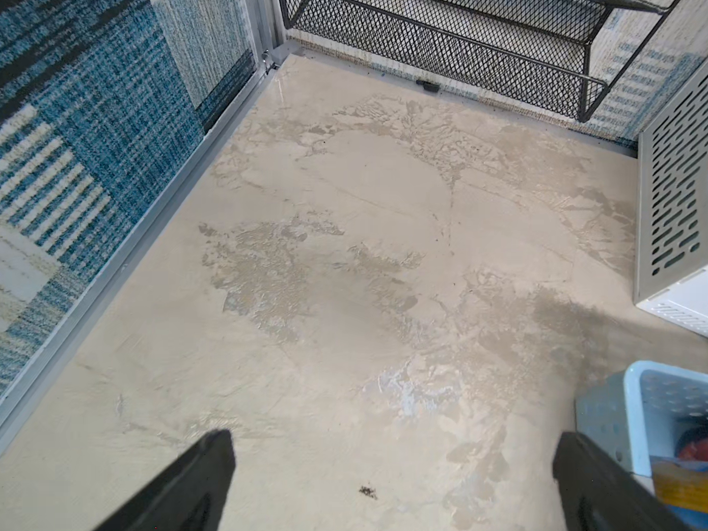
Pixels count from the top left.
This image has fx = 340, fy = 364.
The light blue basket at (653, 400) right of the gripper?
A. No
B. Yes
B. Yes
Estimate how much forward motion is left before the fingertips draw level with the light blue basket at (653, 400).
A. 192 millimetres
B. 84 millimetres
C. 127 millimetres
C. 127 millimetres
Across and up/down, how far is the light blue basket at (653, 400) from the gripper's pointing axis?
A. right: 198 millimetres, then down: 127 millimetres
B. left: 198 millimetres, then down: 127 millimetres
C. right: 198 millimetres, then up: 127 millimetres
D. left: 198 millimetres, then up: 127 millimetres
A. right: 198 millimetres, then down: 127 millimetres
